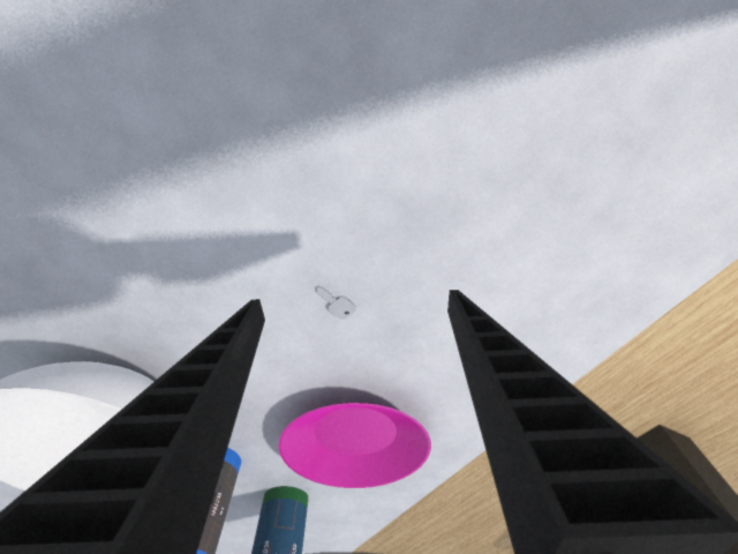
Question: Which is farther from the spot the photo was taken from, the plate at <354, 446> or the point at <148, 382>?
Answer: the plate at <354, 446>

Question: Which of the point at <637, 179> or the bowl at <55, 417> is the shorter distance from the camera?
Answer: the point at <637, 179>

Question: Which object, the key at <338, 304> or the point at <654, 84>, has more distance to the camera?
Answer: the key at <338, 304>

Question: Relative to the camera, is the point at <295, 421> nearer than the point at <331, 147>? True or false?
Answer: false

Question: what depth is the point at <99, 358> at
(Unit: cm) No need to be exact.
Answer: 32 cm

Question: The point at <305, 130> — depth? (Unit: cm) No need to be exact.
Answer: 21 cm

